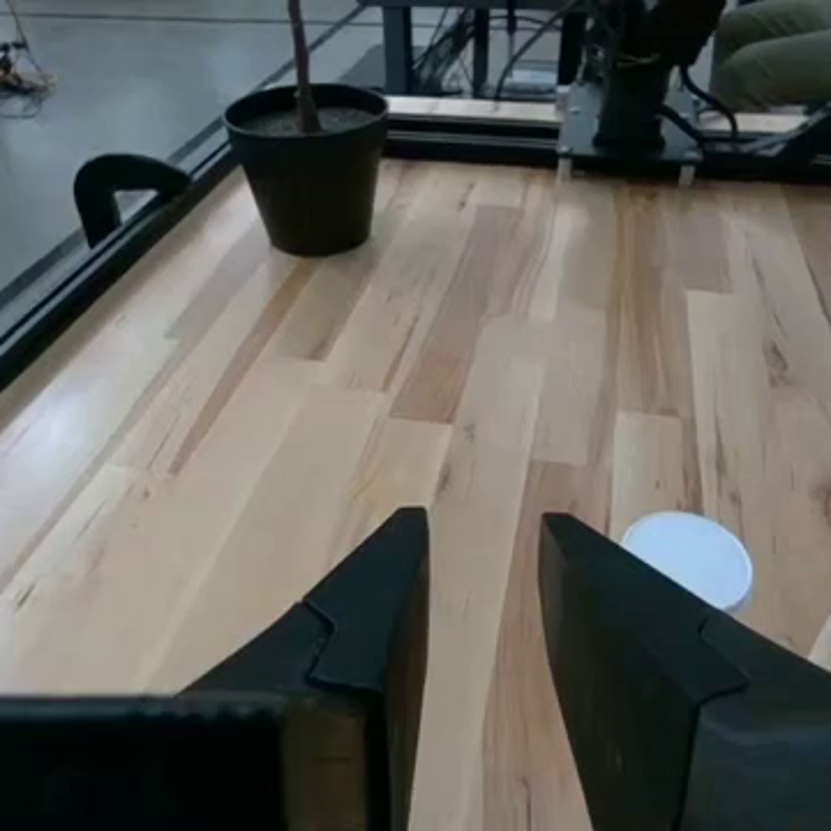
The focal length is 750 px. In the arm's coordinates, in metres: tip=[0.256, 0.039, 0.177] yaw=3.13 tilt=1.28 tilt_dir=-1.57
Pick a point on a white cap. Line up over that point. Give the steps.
White cap: at (679, 543)
Going straight down, the gripper lands: below the picture
Offset right in the picture ~ 0.075 m
Offset up in the picture ~ 0.111 m
Picture right, in the arm's axes = (cos(yaw), sin(yaw)) = (cos(3.13), sin(3.13)) = (-1.000, 0.012)
Picture up, in the arm's axes = (-sin(yaw), cos(yaw)) = (-0.012, -1.000)
Move = offset right * picture right + offset up * picture up = 0.075 * (-1.000, 0.012) + 0.111 * (-0.012, -1.000) = (-0.076, -0.110) m
Goal = tip + move = (0.256, 0.039) + (-0.076, -0.110) = (0.180, -0.071) m
Length of the move = sqrt((-0.076)**2 + (-0.110)**2) = 0.134 m
Lined up to begin with (within 0.02 m)? 0.134 >= 0.02, so no
